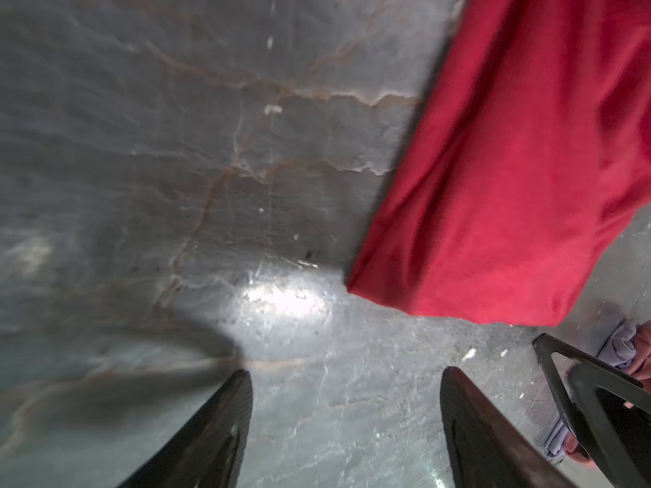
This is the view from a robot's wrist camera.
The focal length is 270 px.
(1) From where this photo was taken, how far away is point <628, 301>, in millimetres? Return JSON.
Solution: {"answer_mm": 355}
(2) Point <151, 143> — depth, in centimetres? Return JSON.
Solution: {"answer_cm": 6.6}
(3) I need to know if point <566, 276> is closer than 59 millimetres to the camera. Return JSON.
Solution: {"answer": false}
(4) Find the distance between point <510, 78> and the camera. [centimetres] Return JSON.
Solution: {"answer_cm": 8.4}
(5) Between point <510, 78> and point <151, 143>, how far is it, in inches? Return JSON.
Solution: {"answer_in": 4.2}
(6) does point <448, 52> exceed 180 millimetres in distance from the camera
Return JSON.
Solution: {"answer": false}
